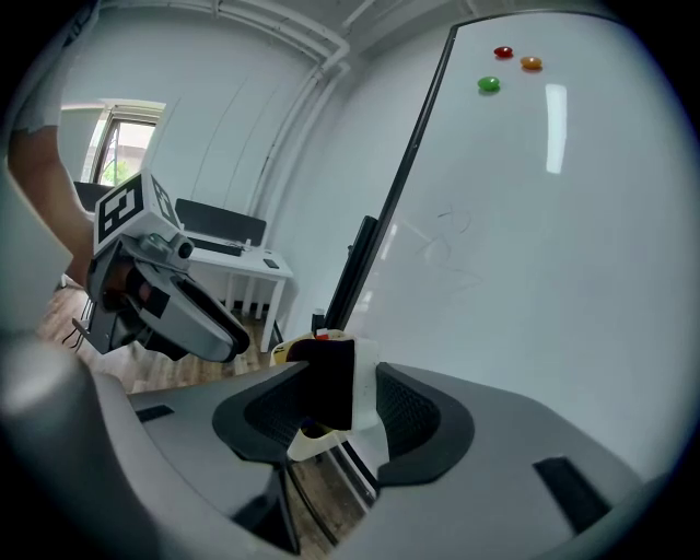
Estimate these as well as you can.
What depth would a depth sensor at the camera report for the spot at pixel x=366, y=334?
20.3 cm.
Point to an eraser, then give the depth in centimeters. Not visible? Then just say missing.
x=327, y=382, 10.0 cm
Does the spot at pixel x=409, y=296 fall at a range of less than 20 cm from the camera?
Yes.
